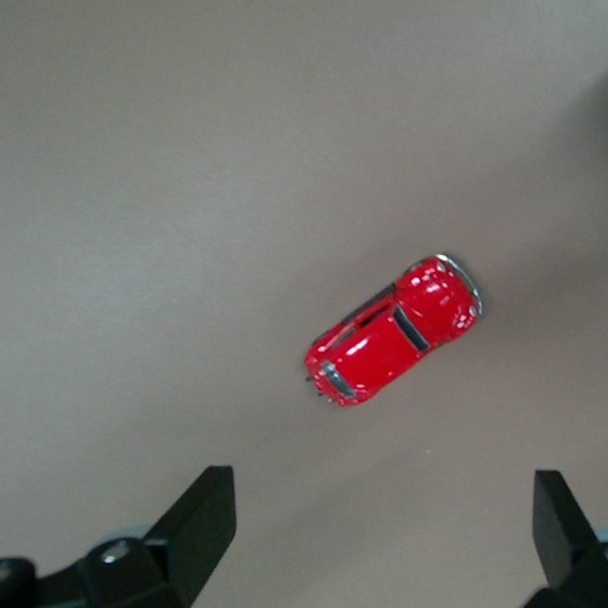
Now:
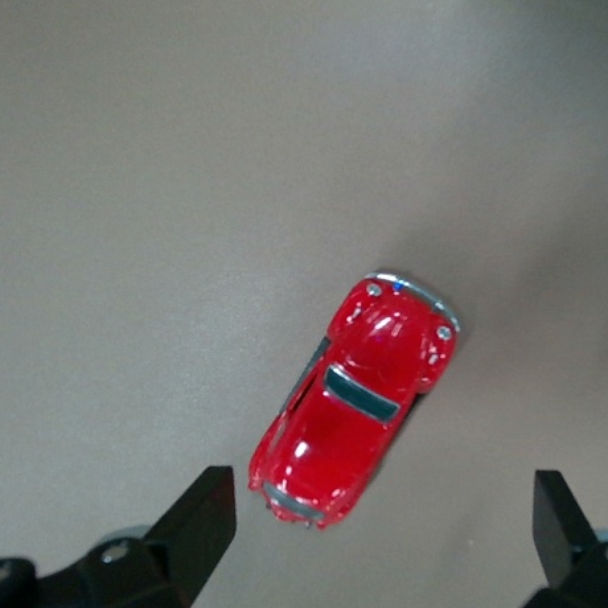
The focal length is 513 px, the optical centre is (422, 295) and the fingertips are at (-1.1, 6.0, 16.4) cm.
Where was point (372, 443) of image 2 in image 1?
[404, 362]
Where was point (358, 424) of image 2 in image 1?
[402, 347]
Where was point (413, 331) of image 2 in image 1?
[454, 303]
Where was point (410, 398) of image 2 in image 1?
[437, 343]
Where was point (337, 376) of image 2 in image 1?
[400, 312]
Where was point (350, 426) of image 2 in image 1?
[396, 346]
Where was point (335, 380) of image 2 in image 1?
[397, 314]
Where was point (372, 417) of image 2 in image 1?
[413, 346]
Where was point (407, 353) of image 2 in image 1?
[446, 315]
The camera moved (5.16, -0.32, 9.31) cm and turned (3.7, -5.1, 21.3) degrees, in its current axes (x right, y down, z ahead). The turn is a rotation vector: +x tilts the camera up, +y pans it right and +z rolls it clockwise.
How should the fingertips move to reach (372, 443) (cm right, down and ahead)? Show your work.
Same point in image 1: (404, 362)
Lens distortion: small
With the camera's turn undone = (404, 362) rotated by (-3.7, 5.1, -21.3) degrees = (481, 389)
Shift in x = 481 - 372 = 109 px
Pixels from centre = 481 - 422 = 59 px
Depth = (focal length * move right - pixels from centre * move ahead) / shift = (513 * 5.16 - 59 * 9.31) / 109 = (2647.08 - 549.29) / 109 = 2097.79 / 109 = 19.2 cm
Right of the camera = (x - centre x) * depth / focal length = (372 - 422) * 19.2 / 513 = -1.9 cm
Down from the camera = (y - centre y) * depth / focal length = (443 - 295) * 19.2 / 513 = 5.5 cm
Offset = (right, down, depth) - fingertips = (-1.9, 5.5, 19.2) - (-1.1, 6.0, 16.4) = (-0.8, -0.5, 2.8) cm
Is that point where the fingertips would close? no
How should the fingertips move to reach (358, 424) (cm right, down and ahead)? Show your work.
Same point in image 1: (402, 347)
Lens distortion: small
With the camera's turn undone = (402, 347) rotated by (-3.7, 5.1, -21.3) degrees = (473, 375)
Shift in x = 473 - 358 = 115 px
Pixels from centre = 473 - 422 = 51 px
Depth = (focal length * move right - pixels from centre * move ahead) / shift = (513 * 5.16 - 51 * 9.31) / 115 = (2647.08 - 474.81) / 115 = 2172.27 / 115 = 18.9 cm
Right of the camera = (x - centre x) * depth / focal length = (358 - 422) * 18.9 / 513 = -2.4 cm
Down from the camera = (y - centre y) * depth / focal length = (424 - 295) * 18.9 / 513 = 4.8 cm
Offset = (right, down, depth) - fingertips = (-2.4, 4.8, 18.9) - (-1.1, 6.0, 16.4) = (-1.3, -1.2, 2.5) cm
Is that point where the fingertips would close? no
